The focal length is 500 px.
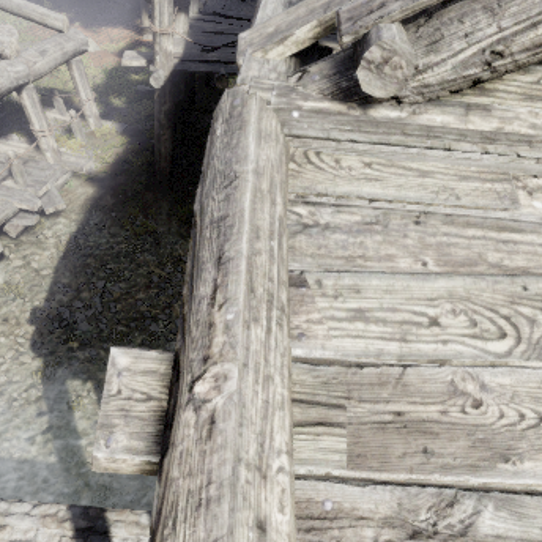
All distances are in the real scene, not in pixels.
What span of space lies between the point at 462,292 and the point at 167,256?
10.8 meters

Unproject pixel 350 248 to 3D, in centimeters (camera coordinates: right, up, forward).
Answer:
(33, 8, 215)

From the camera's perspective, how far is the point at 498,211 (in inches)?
94.6

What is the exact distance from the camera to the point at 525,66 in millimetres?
2438

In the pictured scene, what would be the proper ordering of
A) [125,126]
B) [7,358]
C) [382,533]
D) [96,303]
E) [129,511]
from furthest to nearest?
1. [125,126]
2. [96,303]
3. [7,358]
4. [129,511]
5. [382,533]

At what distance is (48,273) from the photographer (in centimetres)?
1147

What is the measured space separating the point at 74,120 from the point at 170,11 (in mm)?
4411

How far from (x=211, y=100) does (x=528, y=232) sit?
17066 millimetres

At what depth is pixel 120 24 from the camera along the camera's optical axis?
85.6ft

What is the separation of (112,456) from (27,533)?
6.17m

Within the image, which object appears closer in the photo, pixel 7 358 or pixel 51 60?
pixel 7 358

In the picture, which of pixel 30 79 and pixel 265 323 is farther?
pixel 30 79

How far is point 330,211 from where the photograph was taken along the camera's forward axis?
7.52 feet

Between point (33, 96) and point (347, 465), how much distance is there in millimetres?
12991

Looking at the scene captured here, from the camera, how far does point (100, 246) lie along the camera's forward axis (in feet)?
40.4

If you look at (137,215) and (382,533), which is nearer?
(382,533)

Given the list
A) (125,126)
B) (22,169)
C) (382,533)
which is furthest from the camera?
(125,126)

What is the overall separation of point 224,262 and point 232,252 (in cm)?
5

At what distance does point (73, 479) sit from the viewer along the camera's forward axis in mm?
8010

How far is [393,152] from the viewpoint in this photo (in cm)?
253

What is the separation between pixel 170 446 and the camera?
142cm

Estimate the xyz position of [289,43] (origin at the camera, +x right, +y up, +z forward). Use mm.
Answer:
(87, 1152, 2834)

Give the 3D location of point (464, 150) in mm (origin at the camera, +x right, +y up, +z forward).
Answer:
(913, 549, 2539)
